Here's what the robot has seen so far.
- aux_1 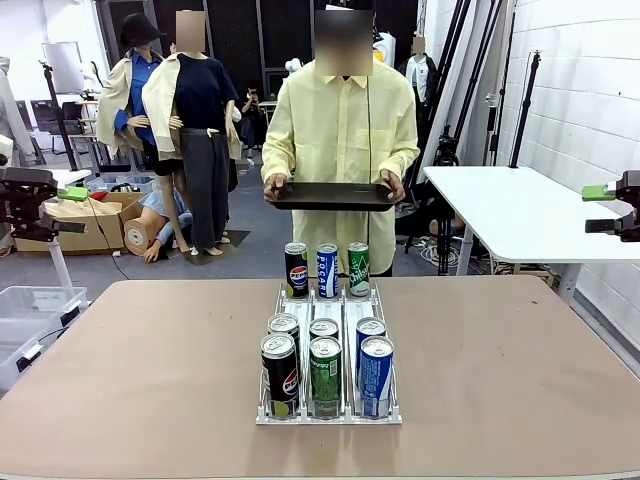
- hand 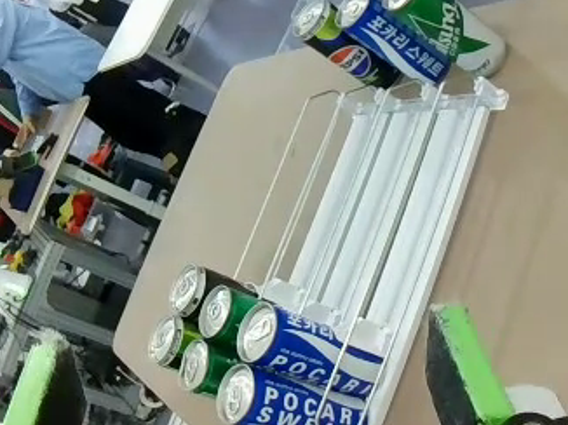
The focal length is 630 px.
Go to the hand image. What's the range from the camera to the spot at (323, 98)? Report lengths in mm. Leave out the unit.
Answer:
879
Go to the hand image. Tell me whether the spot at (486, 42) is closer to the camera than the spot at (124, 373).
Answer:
Yes.
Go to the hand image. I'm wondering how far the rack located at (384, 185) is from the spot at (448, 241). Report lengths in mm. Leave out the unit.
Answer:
124
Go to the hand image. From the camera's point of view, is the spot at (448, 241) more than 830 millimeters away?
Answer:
No.
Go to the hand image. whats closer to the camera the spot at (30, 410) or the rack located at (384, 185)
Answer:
spot at (30, 410)
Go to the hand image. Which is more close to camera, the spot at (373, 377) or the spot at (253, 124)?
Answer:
spot at (373, 377)
